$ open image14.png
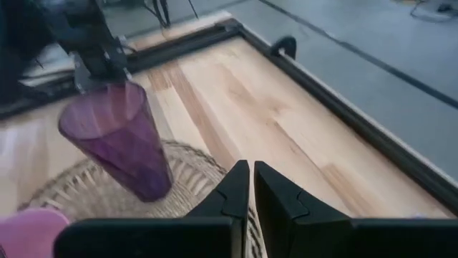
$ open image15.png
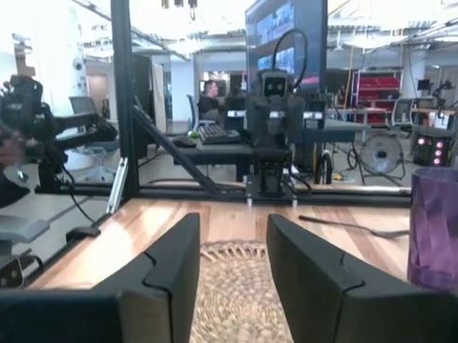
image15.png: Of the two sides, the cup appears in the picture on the right.
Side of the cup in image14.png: left.
